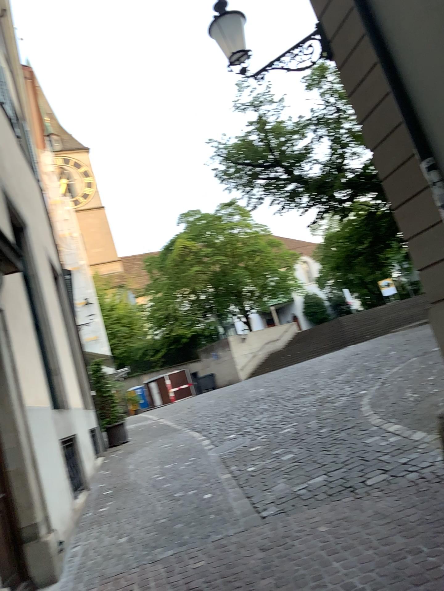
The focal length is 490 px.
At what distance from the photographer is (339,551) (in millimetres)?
3266

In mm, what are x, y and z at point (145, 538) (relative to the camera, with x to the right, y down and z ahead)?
(-697, 2208, 4453)

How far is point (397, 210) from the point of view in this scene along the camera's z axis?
15.4ft

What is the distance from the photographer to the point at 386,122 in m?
4.48

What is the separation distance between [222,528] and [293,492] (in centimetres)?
81

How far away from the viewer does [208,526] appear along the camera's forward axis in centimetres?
438

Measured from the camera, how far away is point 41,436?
473 cm

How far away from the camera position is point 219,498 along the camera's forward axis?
16.2 ft

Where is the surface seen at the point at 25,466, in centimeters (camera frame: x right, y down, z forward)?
(-176, 154, 440)

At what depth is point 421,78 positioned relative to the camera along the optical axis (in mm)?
3850

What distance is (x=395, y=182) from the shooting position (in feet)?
15.1

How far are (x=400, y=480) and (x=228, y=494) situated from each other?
169 centimetres

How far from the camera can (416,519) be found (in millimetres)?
3439

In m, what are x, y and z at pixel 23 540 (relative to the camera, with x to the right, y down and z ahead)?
(-1.70, 2.10, 4.20)
